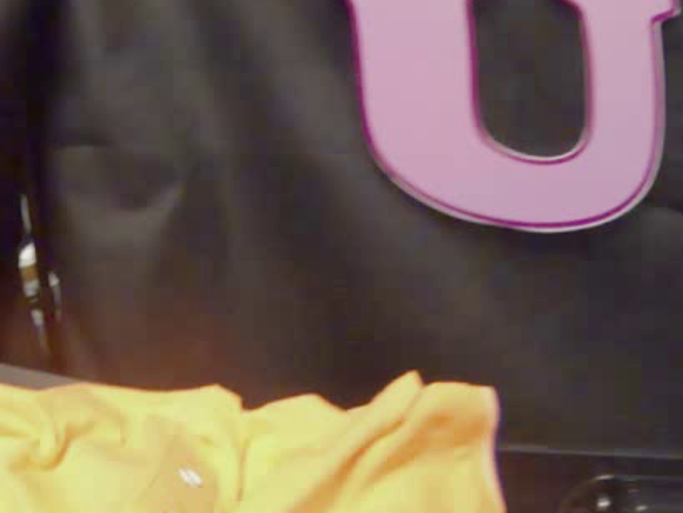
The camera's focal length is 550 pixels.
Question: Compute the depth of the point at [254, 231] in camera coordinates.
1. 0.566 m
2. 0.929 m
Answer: 1. 0.566 m

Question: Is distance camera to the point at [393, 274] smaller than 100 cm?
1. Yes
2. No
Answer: 1. Yes

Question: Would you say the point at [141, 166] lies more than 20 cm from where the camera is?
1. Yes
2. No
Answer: 1. Yes

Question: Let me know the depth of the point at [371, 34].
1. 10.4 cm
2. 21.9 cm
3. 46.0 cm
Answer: 3. 46.0 cm

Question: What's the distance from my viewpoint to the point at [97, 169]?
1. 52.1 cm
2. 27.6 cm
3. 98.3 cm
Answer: 1. 52.1 cm

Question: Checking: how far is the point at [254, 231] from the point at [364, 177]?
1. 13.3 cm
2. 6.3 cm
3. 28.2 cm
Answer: 1. 13.3 cm

